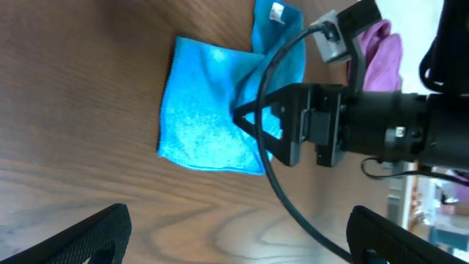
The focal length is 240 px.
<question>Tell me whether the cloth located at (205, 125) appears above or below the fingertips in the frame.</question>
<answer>In the frame, the cloth located at (205, 125) is above the fingertips.</answer>
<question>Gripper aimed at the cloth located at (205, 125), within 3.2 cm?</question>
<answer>No.</answer>
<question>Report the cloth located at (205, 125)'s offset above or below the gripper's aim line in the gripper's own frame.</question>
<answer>Go 1.8 in down.</answer>
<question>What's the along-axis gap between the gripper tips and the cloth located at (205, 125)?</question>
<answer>Roughly 7.4 in ahead of the tips.</answer>
